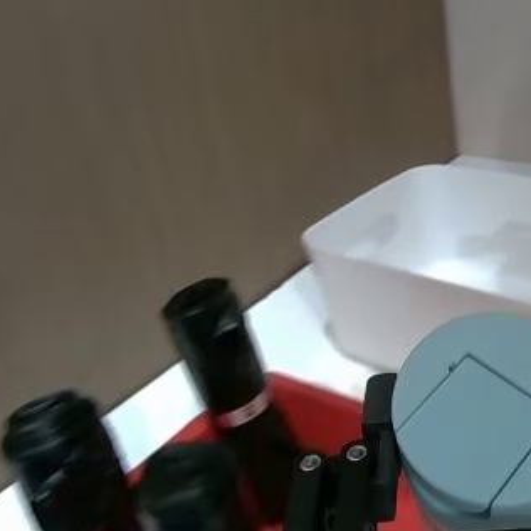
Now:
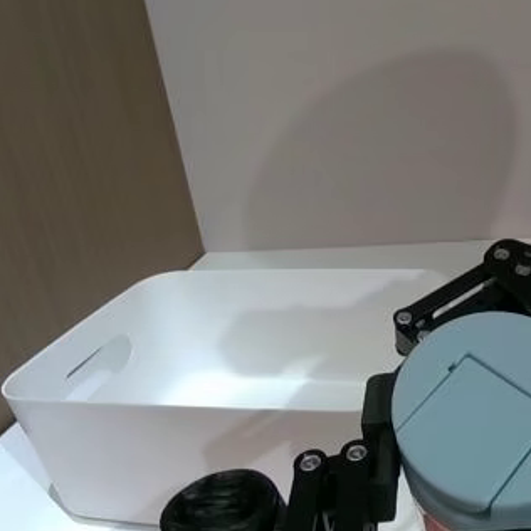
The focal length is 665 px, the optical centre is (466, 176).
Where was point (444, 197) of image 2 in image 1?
out of view
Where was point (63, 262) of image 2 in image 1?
[348, 143]
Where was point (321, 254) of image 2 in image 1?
out of view
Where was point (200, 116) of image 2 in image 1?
[472, 26]
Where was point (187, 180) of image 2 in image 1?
[453, 85]
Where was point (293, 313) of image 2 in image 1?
out of view
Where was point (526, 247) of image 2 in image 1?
moved
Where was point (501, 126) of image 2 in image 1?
out of view
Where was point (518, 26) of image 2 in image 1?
out of view
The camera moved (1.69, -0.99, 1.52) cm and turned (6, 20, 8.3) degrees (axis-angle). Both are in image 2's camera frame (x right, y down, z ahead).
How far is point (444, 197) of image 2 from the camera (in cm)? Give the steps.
Match in image 1: out of view, so can't triangulate
Depth ~ 86.7 cm
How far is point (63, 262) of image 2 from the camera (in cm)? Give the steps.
Match in image 1: (348, 143)
Lens distortion: too large to triangulate
Depth ~ 67.8 cm
